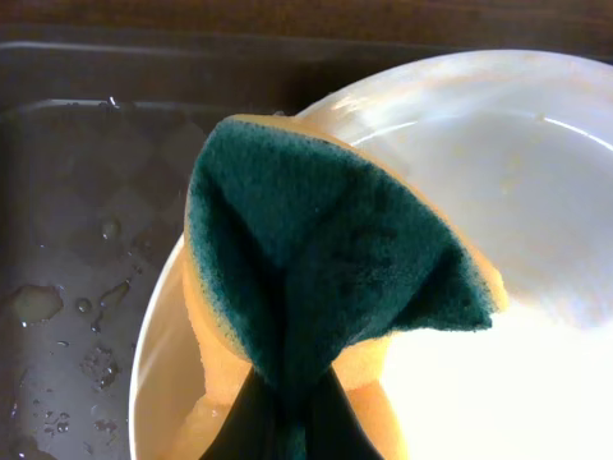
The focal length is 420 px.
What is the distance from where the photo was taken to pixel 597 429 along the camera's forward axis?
0.140m

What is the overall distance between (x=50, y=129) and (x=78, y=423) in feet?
0.285

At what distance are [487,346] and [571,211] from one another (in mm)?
50

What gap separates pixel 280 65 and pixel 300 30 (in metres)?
0.012

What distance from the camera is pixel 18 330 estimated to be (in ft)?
0.384

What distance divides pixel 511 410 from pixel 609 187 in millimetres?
78

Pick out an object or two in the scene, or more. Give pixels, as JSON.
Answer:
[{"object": "sponge", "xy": [321, 256]}]

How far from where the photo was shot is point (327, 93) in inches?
4.73

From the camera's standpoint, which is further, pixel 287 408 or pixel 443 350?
pixel 443 350

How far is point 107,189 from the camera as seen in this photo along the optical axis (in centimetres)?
11.6

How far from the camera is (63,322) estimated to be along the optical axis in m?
0.118

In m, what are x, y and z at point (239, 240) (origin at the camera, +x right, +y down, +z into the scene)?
(-0.014, 0.002, 0.088)

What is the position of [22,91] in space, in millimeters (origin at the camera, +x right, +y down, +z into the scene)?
(-78, -38, 110)

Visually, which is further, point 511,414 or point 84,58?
point 511,414

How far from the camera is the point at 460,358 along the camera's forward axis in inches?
5.25

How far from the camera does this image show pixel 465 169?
0.125m

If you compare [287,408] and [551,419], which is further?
[551,419]

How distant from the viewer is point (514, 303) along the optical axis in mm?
133
